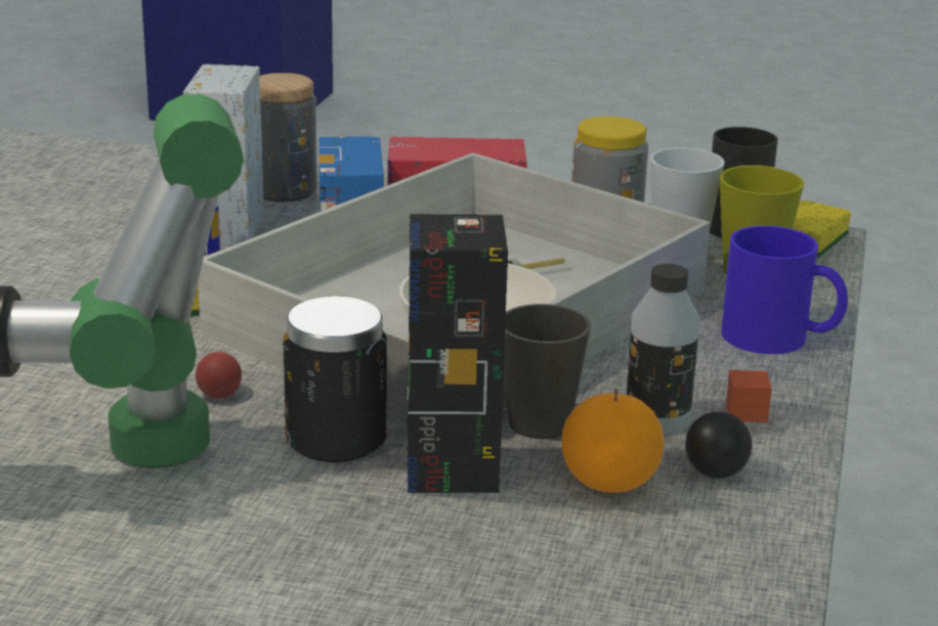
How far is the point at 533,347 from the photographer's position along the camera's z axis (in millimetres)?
1271

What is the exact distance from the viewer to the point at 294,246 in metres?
1.54

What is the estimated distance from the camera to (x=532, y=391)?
129.4cm

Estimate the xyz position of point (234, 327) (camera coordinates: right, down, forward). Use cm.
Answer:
(-21.3, 1.3, 144.6)

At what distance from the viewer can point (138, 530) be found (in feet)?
3.87

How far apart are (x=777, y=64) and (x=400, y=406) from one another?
12.228ft

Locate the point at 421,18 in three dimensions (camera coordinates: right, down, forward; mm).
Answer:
(-155, -966, 5221)

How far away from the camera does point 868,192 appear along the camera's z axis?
384.0 cm

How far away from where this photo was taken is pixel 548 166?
3.95 m

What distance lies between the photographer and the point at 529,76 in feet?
15.24

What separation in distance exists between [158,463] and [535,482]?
0.976 ft

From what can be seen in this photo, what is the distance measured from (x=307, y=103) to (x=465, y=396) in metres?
0.65

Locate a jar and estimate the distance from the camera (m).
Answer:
(288, 137), 1.755 m

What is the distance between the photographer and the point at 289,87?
174.6 centimetres

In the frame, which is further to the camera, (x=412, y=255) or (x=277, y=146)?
(x=277, y=146)

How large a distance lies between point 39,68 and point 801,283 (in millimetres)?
3567

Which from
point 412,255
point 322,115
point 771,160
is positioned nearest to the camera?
point 412,255

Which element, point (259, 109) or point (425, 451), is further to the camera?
point (259, 109)

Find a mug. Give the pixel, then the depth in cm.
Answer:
[774, 290], 144.5 cm
